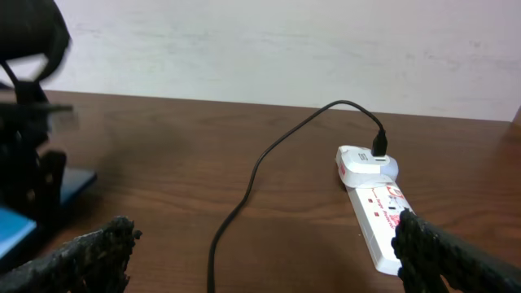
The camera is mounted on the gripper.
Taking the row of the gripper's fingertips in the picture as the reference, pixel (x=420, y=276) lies below it.
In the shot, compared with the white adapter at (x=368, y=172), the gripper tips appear lower.
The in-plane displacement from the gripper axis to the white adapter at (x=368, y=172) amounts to 13.6 cm right and 9.6 cm down.
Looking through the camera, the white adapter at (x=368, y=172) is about 32.9 cm away.
